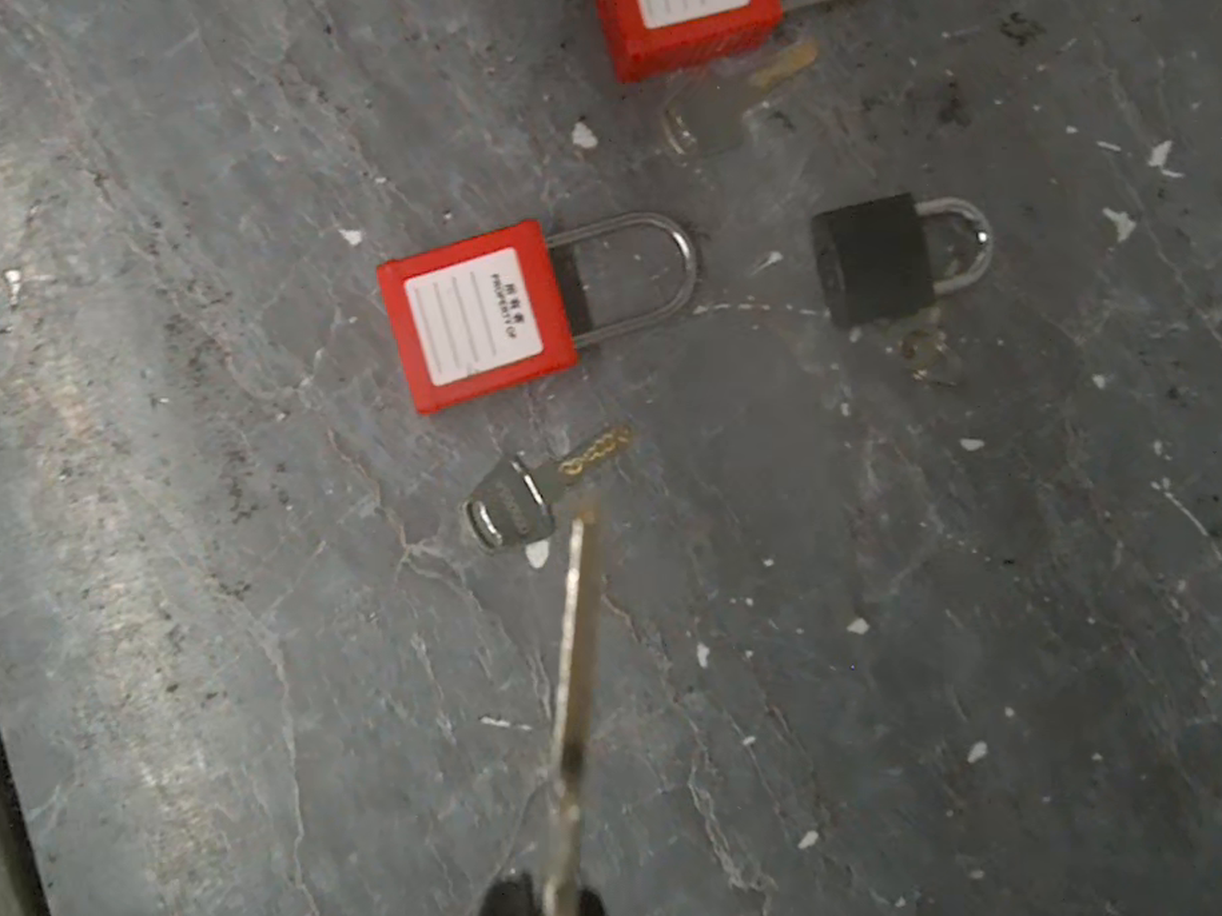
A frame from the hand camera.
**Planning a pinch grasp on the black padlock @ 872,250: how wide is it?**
The real-world width of the black padlock @ 872,250 is close to 3.2 cm.

